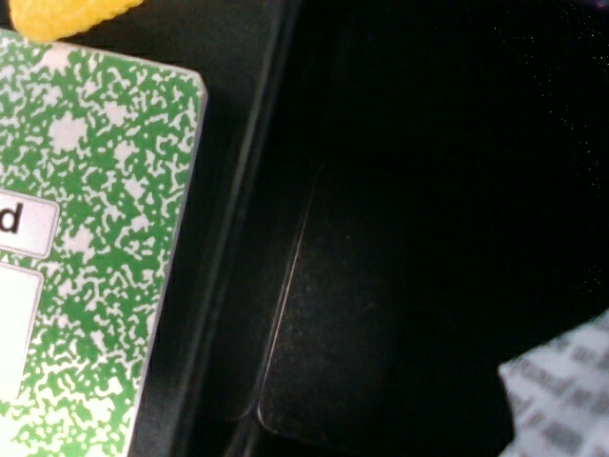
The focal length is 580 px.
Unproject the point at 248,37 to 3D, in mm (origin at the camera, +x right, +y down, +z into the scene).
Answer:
(-18, -61, 184)

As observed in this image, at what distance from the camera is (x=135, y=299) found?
0.588ft

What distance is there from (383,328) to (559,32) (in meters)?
0.106

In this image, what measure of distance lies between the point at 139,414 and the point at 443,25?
0.155 meters

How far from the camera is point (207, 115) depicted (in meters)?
0.185

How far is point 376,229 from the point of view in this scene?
18.2 cm

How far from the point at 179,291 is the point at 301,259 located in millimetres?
40

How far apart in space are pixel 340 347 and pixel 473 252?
0.168ft

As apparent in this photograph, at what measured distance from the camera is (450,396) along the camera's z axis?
18.3 centimetres

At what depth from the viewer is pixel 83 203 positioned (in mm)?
179

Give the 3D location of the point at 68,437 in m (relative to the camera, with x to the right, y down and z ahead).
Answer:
(-0.073, 0.064, 0.181)

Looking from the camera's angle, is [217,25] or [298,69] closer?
[298,69]

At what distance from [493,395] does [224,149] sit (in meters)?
0.115

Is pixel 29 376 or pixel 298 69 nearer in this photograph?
pixel 298 69

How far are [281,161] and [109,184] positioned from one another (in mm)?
116

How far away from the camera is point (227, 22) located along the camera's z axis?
18.4 cm

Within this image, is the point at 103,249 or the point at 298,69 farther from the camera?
the point at 103,249

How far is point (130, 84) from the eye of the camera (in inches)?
7.02

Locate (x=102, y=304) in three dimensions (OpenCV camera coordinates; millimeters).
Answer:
(-63, 23, 180)

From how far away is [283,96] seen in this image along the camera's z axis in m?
0.062

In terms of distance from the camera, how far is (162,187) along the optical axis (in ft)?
0.585
